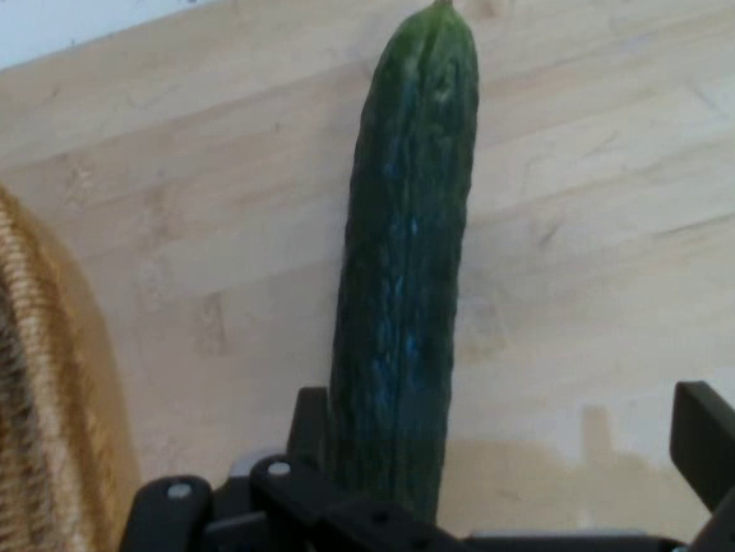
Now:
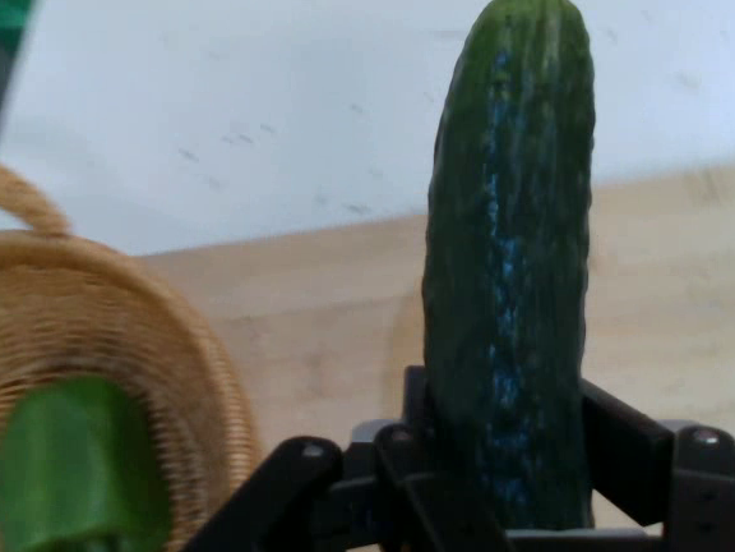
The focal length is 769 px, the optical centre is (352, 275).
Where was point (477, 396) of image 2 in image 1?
moved
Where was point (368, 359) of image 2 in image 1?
[223, 183]
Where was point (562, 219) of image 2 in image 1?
moved
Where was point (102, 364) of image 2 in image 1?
out of view
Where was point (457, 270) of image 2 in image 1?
moved
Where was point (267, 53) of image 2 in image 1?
out of view
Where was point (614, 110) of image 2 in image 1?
out of view
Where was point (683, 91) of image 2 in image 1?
out of view
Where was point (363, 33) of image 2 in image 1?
out of view
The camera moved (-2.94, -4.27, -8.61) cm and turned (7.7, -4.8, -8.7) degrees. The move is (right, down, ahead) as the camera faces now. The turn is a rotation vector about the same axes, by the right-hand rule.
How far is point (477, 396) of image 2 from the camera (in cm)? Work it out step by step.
In image 1: it moved, so can't triangulate
Depth by eye ≈ 14.4 cm
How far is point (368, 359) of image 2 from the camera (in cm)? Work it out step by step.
In image 1: (223, 183)
Lens distortion: small
With the camera's turn undone = (223, 183) rotated by (-7.7, 4.8, 8.7) degrees = (296, 274)
Shift in y = 274 − 359 = -85 px
Pixels from centre = 274 − 275 = -1 px
Depth = (focal length × move down − pixels from centre × move ahead) / shift = (769 × (-4.27) − (-1) × (-8.61)) / (-85) = (-3283.63 − 8.61) / (-85) = -3292.24 / (-85) = 38.7 cm
